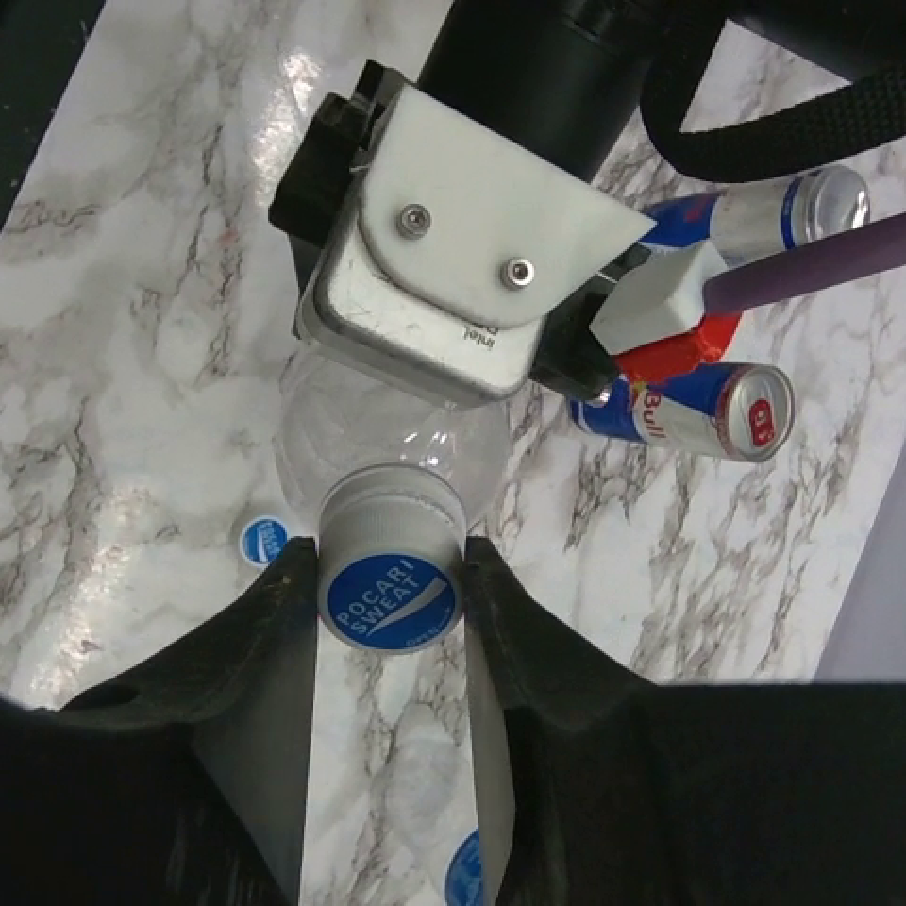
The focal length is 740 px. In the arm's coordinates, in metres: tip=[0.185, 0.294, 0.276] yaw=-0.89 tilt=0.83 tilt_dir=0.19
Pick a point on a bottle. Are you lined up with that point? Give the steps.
Bottle: pixel (387, 470)
Going straight down, the gripper lands at: (393, 554)
Error right in the picture ~ 0.000 m
Error up in the picture ~ 0.016 m
Picture right, in the arm's axes = (cos(yaw), sin(yaw)) = (cos(-0.89), sin(-0.89)) = (0.629, -0.777)
Picture up, in the arm's axes = (-sin(yaw), cos(yaw)) = (0.777, 0.629)
Move = error right * picture right + error up * picture up = 0.000 * (0.629, -0.777) + 0.016 * (0.777, 0.629) = (0.012, 0.010) m
Goal = tip + move = (0.185, 0.294) + (0.012, 0.010) = (0.197, 0.304) m
Distance to move = sqrt(0.012**2 + 0.010**2) = 0.016 m
Lined up (within 0.02 m)? 0.016 < 0.02, so yes
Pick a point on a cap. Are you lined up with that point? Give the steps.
Cap: pixel (391, 523)
Going straight down, the gripper lands at: (393, 554)
Error right in the picture ~ -0.004 m
Error up in the picture ~ 0.009 m
Picture right, in the arm's axes = (cos(yaw), sin(yaw)) = (cos(-0.89), sin(-0.89)) = (0.629, -0.777)
Picture up, in the arm's axes = (-sin(yaw), cos(yaw)) = (0.777, 0.629)
Move = error right * picture right + error up * picture up = -0.004 * (0.629, -0.777) + 0.009 * (0.777, 0.629) = (0.004, 0.009) m
Goal = tip + move = (0.185, 0.294) + (0.004, 0.009) = (0.189, 0.303) m
Distance to move = sqrt(0.004**2 + 0.009**2) = 0.010 m
Lined up (within 0.02 m)? 0.010 < 0.02, so yes
